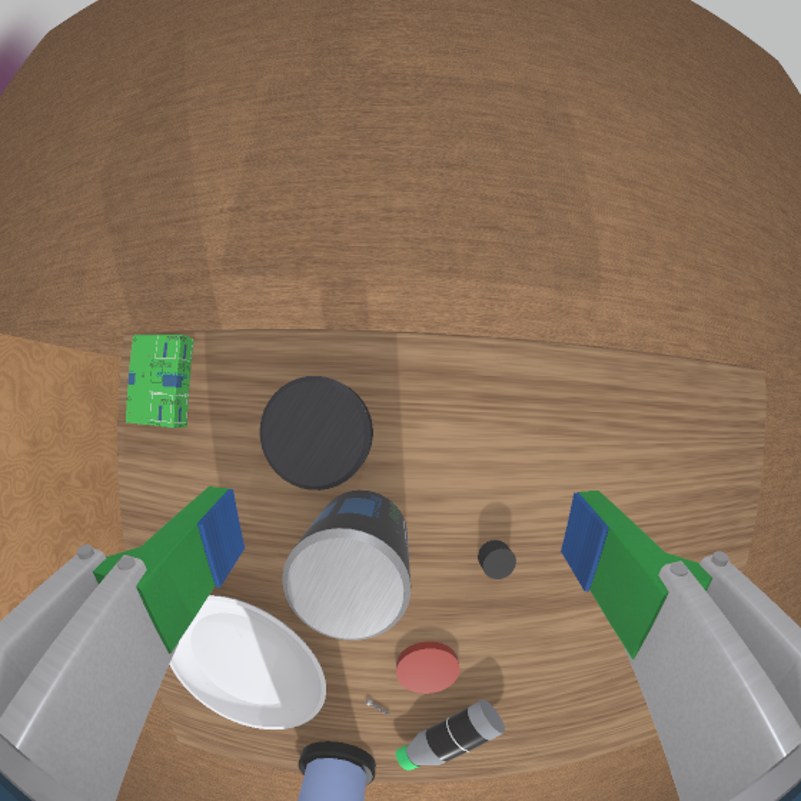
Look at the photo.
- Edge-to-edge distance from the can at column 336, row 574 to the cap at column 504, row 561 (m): 0.063 m
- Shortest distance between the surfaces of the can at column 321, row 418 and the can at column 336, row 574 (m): 0.011 m
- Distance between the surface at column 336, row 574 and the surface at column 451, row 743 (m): 0.258 m
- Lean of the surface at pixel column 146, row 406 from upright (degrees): 90 deg
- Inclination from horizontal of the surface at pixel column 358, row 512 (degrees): 90 deg
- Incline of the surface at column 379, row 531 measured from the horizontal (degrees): 89 deg
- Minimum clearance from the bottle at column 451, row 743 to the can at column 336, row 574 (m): 0.180 m
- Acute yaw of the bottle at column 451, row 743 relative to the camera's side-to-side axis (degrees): 39 deg
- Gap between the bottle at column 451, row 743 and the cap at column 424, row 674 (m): 0.039 m
